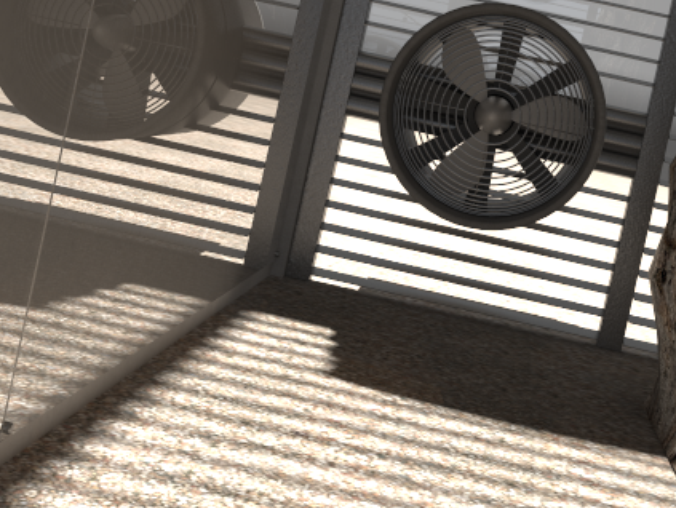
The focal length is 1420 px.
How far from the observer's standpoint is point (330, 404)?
765cm

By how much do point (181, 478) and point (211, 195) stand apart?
8.63 feet

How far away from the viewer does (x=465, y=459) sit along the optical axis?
7.12 meters

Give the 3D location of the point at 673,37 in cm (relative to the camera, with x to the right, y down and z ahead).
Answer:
(265, -170, 1095)

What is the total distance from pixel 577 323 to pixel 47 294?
21.7 ft

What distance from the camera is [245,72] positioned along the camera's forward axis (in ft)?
27.4

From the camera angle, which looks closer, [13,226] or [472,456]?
[13,226]

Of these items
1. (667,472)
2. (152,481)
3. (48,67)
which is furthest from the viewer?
(667,472)

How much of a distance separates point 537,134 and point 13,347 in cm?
665

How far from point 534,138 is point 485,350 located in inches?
78.8

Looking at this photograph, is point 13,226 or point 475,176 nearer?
point 13,226

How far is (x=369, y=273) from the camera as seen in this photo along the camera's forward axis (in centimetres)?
1160

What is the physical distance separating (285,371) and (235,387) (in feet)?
2.11

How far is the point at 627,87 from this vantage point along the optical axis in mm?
11177

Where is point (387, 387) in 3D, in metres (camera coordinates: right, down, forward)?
(0.29, 0.77, 8.34)

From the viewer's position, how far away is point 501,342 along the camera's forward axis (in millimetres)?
10590

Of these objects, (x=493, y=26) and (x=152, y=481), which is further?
(x=493, y=26)

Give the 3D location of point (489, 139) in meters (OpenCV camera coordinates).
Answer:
(1.17, -0.88, 10.90)

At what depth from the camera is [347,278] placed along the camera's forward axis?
11.5m

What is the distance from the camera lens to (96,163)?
5.81 m

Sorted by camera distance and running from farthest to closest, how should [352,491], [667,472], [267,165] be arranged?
[267,165]
[667,472]
[352,491]

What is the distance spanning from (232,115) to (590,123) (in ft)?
10.1

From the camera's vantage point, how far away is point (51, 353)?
586cm
